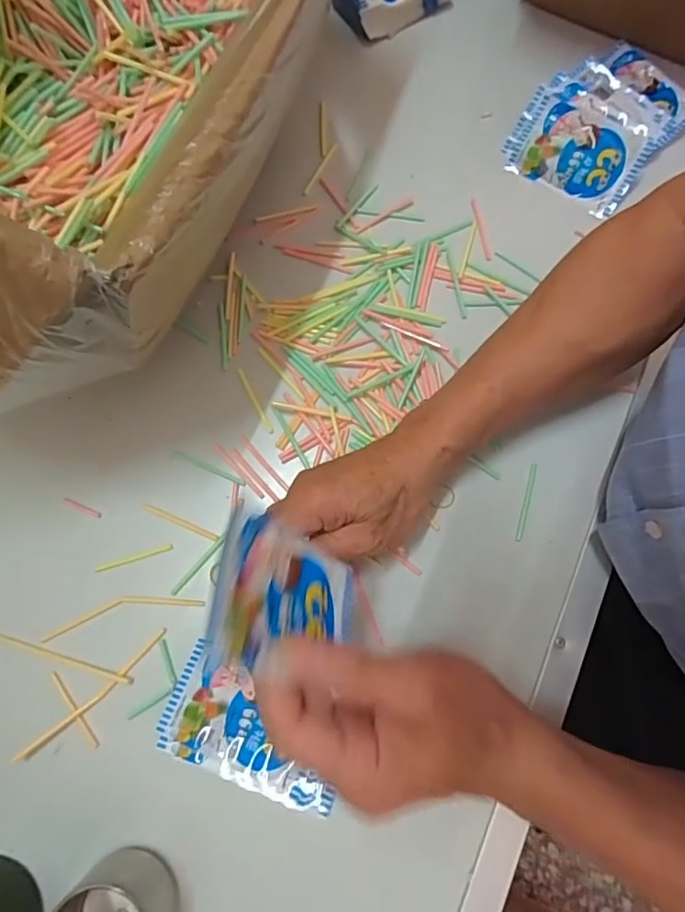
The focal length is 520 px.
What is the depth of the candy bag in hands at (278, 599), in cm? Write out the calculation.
Edges: (249, 505), (250, 675)
Real span ≈ 8.1 cm
Apparent span = sqrt((250 - 249)^2 + (675 - 505)^2) = 170 px
Depth = focal length * real span / apparent span = 520 * 8.1 / 170 = 24.8 cm
